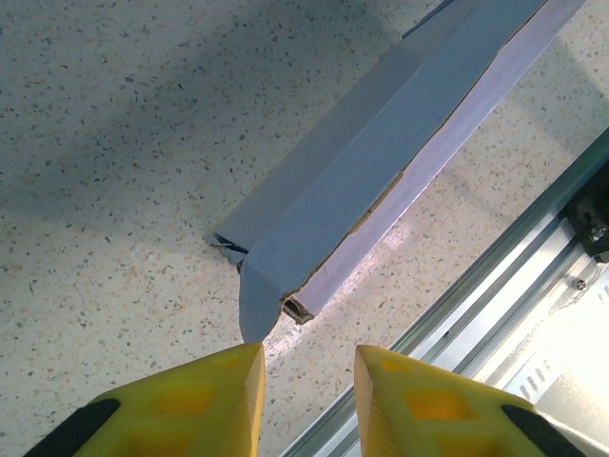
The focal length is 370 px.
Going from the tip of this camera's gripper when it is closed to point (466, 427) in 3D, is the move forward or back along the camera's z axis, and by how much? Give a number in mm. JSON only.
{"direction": "back", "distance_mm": 36}

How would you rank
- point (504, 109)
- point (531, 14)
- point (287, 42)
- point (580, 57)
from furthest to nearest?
point (580, 57), point (504, 109), point (287, 42), point (531, 14)

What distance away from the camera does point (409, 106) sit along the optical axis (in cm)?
13.2

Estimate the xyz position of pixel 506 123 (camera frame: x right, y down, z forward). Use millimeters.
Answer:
(172, -89, 311)

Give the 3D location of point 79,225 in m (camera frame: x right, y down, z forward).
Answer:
(-0.132, -0.002, 0.216)

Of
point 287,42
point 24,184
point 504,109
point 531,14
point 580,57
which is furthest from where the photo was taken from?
point 580,57

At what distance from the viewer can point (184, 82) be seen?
9.11 inches

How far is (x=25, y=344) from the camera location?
0.685 feet

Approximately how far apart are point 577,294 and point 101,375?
1.303 ft

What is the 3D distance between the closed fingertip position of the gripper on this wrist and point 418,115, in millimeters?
90

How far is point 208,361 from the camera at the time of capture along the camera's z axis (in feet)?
0.259

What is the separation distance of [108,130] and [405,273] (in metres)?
0.226

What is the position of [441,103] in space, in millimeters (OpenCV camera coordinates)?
(47, -43, 128)

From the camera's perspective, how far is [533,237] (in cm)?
32.4

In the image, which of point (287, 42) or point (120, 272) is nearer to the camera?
point (120, 272)

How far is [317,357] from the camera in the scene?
0.264m

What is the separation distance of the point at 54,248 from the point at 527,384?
1.262ft

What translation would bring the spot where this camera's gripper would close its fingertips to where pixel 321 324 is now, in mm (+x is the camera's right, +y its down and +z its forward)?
(11, 34, 172)

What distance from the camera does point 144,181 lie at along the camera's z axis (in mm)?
226

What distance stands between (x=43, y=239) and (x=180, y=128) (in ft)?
0.335

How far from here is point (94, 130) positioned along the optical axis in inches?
8.54

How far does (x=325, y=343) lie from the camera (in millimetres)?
266

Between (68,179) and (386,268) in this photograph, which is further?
(386,268)

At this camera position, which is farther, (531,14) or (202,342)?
(202,342)

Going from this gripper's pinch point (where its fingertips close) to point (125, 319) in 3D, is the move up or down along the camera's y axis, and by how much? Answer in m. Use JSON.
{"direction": "down", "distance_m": 0.022}

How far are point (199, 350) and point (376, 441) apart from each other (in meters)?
0.195

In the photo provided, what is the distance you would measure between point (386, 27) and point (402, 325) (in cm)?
22.5
